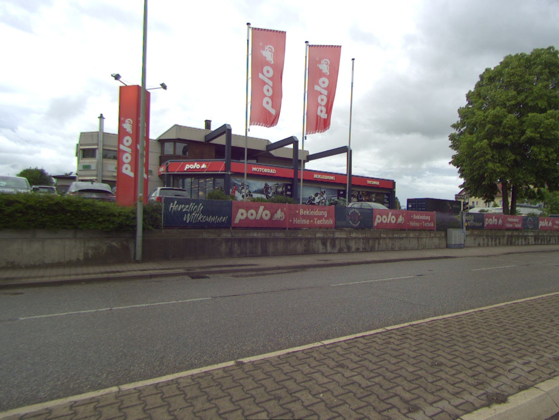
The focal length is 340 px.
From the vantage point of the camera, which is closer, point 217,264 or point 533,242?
point 217,264

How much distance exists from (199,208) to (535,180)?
39656mm

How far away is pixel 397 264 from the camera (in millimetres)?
12136

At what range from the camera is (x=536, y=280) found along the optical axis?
28.0 feet

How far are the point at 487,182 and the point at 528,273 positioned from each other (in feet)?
107

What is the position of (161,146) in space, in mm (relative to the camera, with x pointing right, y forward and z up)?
(-11808, 34314, 6087)

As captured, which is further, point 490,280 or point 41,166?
point 41,166

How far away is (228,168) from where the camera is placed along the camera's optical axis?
30.2m

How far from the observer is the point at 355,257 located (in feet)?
44.3

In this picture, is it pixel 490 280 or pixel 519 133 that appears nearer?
pixel 490 280

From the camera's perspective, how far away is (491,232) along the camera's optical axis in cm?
2252

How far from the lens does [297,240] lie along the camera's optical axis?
14.3 meters

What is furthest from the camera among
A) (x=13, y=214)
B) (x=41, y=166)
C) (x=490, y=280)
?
(x=41, y=166)

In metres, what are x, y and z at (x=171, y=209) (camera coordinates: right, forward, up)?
(-3.71, 11.84, 0.02)

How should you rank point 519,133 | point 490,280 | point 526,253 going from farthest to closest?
point 519,133 > point 526,253 > point 490,280

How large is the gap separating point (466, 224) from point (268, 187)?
1744cm

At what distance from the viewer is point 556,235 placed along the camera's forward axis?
91.3ft

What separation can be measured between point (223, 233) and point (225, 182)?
58.5 feet

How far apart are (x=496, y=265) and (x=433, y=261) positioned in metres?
1.97

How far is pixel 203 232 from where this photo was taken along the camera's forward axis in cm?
1231

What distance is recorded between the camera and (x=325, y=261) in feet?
40.3

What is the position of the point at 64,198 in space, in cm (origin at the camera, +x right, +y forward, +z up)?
(-630, 1007, 32)

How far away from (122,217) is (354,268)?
738cm
